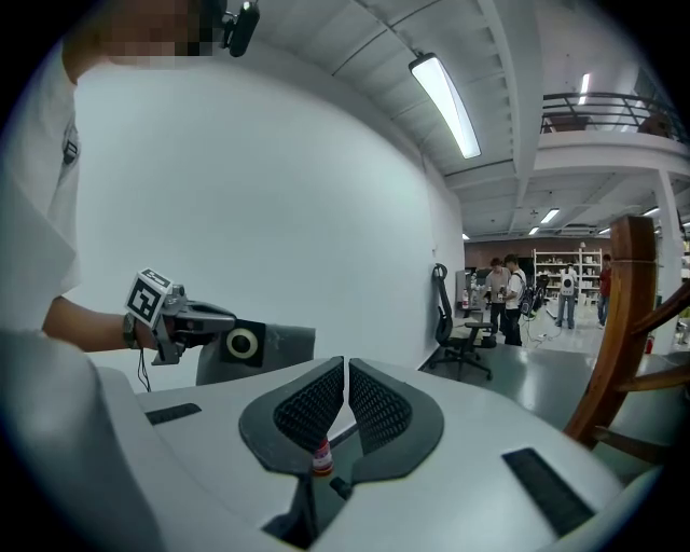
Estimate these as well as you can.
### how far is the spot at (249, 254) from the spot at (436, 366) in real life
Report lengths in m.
1.99 meters

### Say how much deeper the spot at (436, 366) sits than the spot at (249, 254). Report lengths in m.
1.02 meters

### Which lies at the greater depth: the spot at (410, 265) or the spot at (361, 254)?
the spot at (410, 265)

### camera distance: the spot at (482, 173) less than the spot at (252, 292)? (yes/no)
no

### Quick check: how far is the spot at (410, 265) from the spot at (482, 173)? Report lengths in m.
2.11 meters

